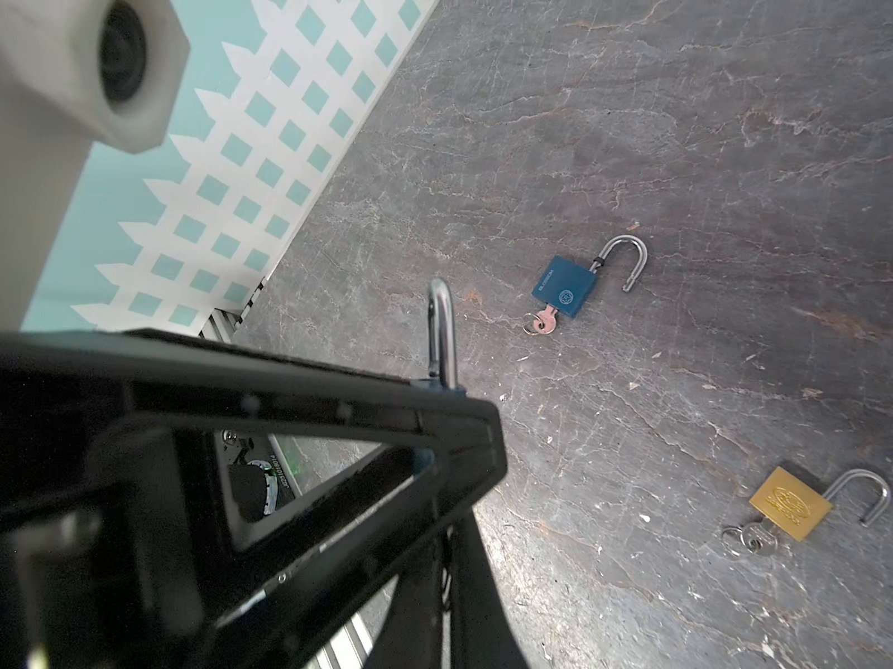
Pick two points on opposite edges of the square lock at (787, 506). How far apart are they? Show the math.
Physical size ~ 2.4 cm
Edge pixels: (775, 523), (805, 484)
Apparent size = sqrt((805 - 775)**2 + (523 - 484)**2) = 49 px
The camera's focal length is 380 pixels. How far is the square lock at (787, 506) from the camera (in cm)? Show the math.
Depth = focal length * physical size / apparent size = 380 * 2.4 / 49 = 18.6 cm
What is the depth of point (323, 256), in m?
0.48
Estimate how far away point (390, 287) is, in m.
0.40
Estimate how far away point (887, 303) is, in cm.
20.1
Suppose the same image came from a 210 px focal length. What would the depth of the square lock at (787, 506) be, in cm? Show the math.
Depth = focal length * physical size / apparent size = 210 * 2.4 / 49 = 10.3 cm
